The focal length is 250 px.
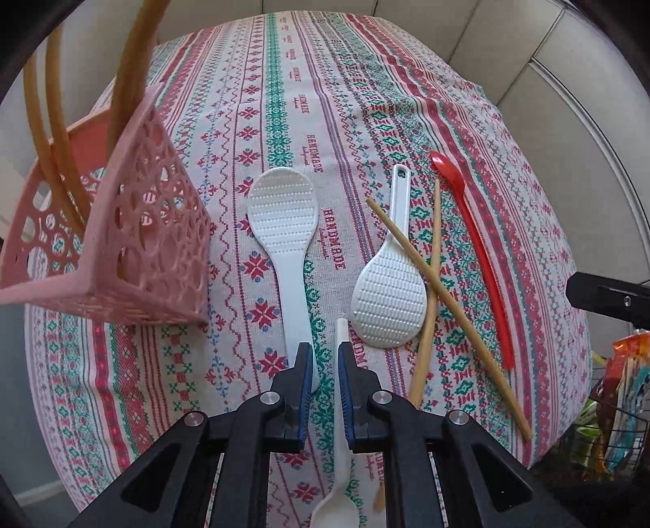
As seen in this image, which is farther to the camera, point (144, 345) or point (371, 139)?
point (371, 139)

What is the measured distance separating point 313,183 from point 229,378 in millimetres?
135

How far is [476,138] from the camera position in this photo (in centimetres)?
19.9

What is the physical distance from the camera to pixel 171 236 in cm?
8.9

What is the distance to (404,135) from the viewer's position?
0.187 meters

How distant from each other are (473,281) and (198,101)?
30.2cm

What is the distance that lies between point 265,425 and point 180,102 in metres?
0.294

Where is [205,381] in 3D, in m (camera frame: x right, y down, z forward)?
(-0.069, 0.055, 0.123)

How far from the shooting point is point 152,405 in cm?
11.3

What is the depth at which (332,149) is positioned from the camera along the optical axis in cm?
17.1

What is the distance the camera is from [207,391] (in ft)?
0.401

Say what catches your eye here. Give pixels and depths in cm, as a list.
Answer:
- small white spoon (340,479): 11.3 cm
- pink perforated basket (134,244): 5.9 cm
- white rice paddle (386,301): 13.8 cm

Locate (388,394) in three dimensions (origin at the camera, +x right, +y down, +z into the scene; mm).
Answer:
(22, 38, 80)

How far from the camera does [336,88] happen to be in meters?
0.199

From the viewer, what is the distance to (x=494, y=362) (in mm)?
138

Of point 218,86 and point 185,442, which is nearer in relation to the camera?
point 185,442

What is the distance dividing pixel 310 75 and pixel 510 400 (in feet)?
1.183

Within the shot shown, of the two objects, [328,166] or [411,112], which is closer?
[328,166]
